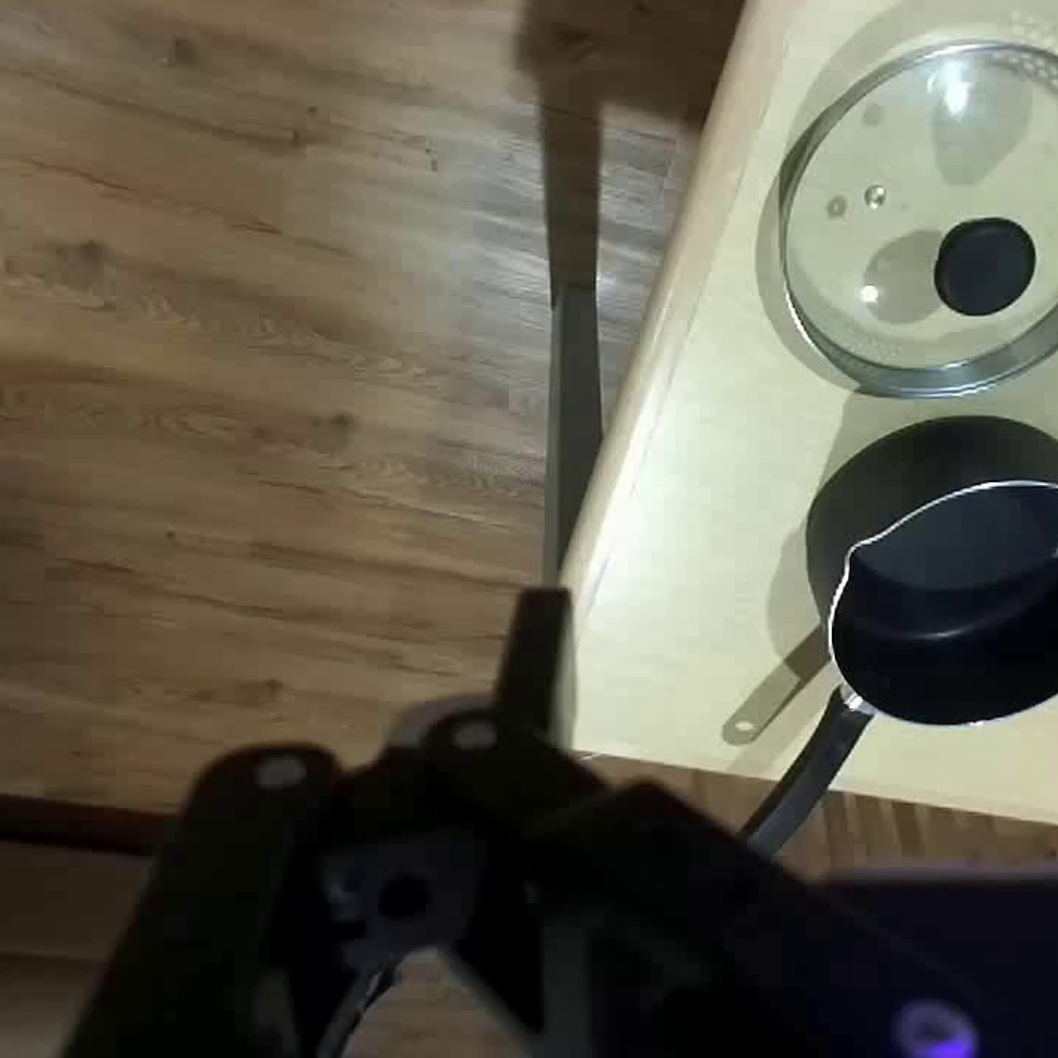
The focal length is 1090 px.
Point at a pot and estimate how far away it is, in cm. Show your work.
Position in the image: (970, 542)
Edge pixels: (825, 484), (958, 724)
Span in pixels = sqrt((958 - 825)^2 + (724 - 484)^2) = 274 px
Real span: about 20.0 cm
Distance from the camera = focal length * real span / span in pixels = 1090 * 20.0 / 274 = 79.6 cm
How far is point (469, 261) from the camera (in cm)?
148.0
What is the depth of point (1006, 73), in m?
0.600
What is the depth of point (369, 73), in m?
1.333
